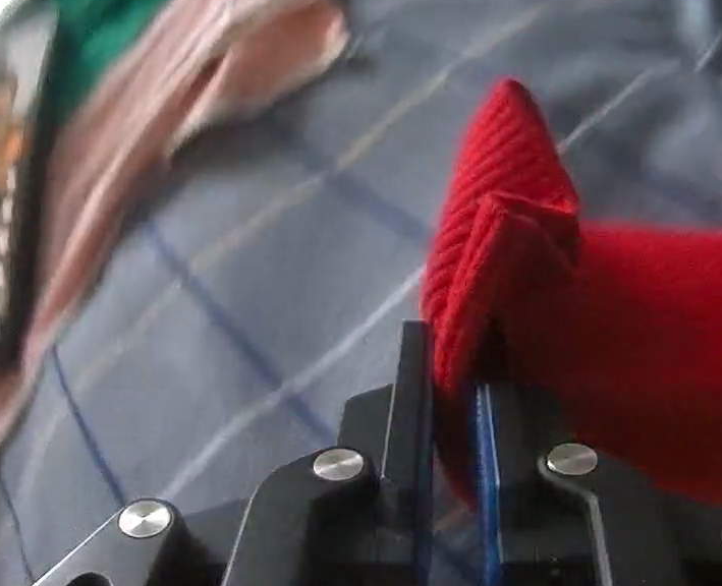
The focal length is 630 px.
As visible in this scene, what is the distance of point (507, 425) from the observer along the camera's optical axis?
0.084 m

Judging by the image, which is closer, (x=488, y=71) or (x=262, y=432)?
(x=262, y=432)

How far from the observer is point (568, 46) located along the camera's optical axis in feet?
0.665

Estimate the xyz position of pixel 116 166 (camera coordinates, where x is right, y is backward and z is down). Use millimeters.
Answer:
(-91, -217, -43)

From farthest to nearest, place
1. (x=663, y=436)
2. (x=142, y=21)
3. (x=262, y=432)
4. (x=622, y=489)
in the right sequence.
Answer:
(x=142, y=21) → (x=262, y=432) → (x=663, y=436) → (x=622, y=489)

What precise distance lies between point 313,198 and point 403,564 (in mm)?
140

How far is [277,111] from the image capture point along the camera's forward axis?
0.220 m

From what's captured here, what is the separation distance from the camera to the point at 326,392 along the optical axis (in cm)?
15.5

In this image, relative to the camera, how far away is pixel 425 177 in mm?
182

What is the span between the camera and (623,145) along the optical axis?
16.7cm

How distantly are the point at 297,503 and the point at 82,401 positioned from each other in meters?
0.129

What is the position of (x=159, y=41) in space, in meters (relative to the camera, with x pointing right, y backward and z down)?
(-0.089, -0.244, -0.103)

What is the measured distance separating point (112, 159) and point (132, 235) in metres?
0.037

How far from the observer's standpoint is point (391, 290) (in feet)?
0.547

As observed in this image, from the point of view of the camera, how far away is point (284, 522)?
0.069 m

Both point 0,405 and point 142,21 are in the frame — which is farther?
point 142,21

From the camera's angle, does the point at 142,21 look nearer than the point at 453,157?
No

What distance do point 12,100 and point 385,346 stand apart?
21.4cm

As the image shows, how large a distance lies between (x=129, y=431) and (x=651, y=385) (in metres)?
0.132

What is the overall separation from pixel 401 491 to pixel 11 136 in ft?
0.808

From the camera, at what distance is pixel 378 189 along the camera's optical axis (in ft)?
0.611

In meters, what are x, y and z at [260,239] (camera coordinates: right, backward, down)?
(-0.031, -0.189, -0.016)

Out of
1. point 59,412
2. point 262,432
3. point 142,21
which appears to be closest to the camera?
point 262,432
